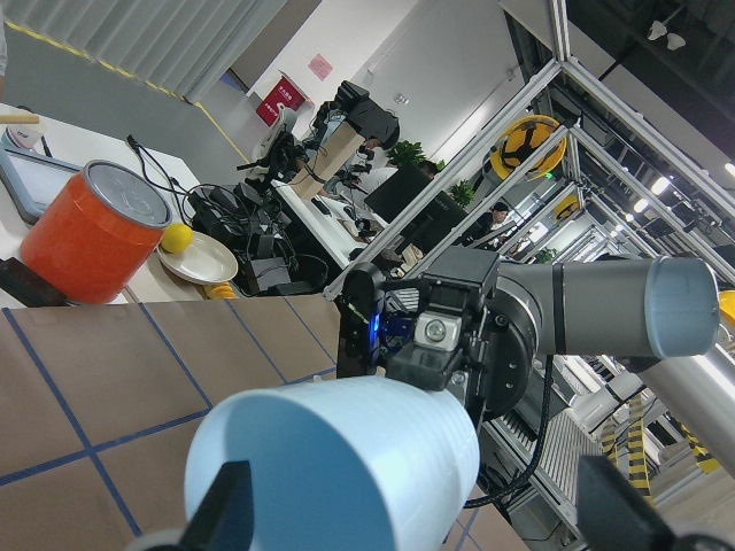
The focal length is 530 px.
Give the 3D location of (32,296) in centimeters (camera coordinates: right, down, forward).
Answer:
(-53.8, 3.1, 84.6)

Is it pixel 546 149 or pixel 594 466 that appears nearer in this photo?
pixel 594 466

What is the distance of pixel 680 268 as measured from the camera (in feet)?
1.27

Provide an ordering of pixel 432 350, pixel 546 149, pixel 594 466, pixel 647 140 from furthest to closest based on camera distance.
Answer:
pixel 546 149
pixel 647 140
pixel 432 350
pixel 594 466

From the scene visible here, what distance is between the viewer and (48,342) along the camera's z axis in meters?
0.74

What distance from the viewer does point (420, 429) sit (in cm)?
17.0

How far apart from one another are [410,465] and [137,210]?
88.1 cm

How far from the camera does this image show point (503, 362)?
1.002ft

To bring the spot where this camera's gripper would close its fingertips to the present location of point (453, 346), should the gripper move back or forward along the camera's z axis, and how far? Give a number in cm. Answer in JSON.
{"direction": "forward", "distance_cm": 7.1}

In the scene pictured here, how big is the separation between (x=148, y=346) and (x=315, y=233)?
4.653 ft

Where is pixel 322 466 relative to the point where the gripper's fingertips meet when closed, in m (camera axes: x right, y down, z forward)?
(-0.028, 0.001, 0.005)

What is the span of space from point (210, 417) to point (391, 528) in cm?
7.0

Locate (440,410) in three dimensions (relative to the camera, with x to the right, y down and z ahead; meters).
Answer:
(0.025, 0.047, 0.190)

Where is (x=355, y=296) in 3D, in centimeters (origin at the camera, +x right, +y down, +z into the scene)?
(-1.0, 1.3, 35.4)

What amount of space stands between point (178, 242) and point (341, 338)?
0.98 meters

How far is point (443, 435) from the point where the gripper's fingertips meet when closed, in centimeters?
2.3

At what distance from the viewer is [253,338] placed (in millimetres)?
1147

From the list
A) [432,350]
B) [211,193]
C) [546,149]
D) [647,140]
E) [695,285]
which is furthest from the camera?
[546,149]

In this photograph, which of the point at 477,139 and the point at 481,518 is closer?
the point at 481,518

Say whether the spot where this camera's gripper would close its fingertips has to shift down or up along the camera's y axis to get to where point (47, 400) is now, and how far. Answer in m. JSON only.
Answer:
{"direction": "down", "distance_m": 0.099}

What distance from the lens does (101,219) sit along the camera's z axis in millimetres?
867

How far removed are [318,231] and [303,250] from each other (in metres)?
0.11

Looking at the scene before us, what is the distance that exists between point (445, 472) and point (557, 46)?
1.32m

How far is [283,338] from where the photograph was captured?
1.24 m

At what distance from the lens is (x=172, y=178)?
1560mm

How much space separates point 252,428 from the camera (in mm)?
173

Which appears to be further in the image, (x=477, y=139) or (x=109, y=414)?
(x=477, y=139)
